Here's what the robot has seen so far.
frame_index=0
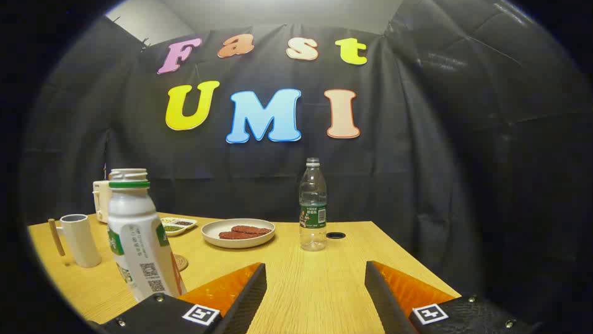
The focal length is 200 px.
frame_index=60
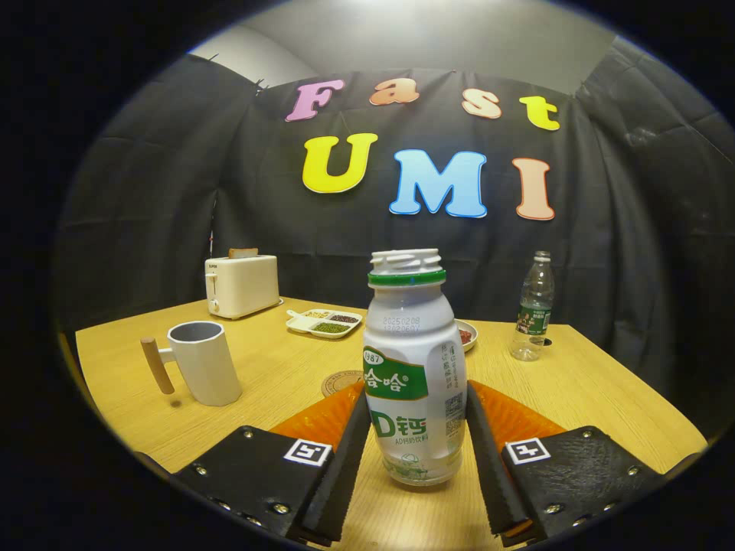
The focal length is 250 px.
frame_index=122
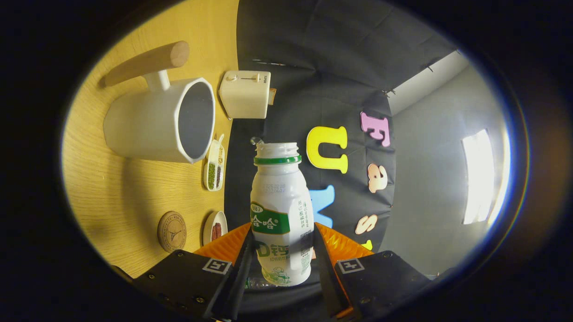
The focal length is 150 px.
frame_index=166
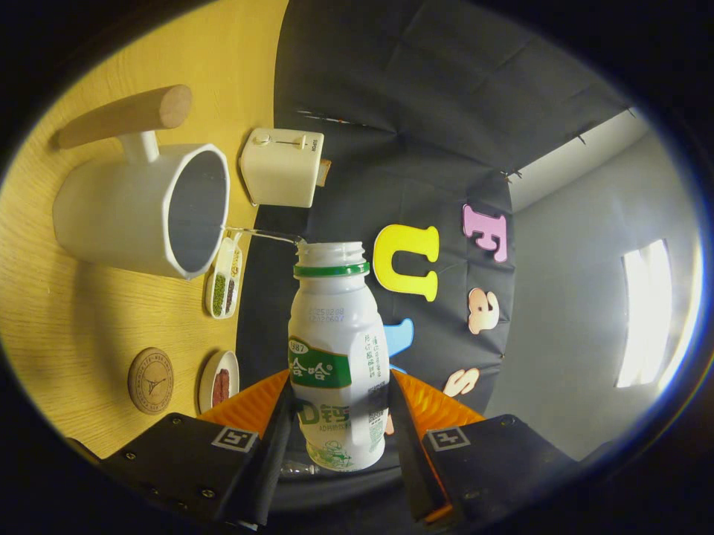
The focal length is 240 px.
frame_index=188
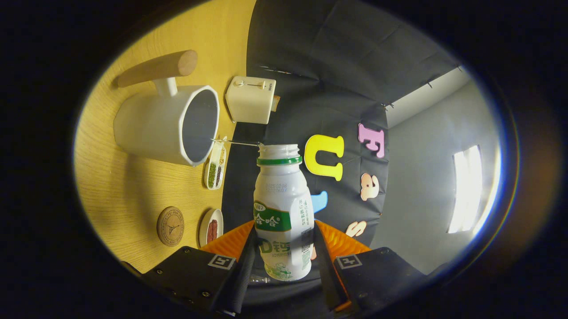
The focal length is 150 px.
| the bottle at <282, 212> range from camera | 101 millimeters |
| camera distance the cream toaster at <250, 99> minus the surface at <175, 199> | 303 millimeters |
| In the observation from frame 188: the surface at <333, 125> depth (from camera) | 996 millimeters |
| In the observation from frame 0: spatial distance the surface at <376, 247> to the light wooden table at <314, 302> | 232 millimeters |
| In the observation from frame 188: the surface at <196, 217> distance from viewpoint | 310 millimeters |
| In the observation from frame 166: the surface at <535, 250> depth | 1679 millimeters |
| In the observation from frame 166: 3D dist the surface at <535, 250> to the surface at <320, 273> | 2213 millimeters |
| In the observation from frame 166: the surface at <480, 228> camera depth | 1127 millimeters |
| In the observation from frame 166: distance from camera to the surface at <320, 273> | 104 millimeters |
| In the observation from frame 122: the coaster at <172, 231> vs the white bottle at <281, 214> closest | the white bottle |
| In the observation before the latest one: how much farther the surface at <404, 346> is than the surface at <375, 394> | 755 millimeters |
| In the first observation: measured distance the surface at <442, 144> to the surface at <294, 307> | 748 millimeters |
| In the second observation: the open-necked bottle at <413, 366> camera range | 98 millimeters |
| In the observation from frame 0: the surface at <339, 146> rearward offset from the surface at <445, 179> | 247 millimeters |
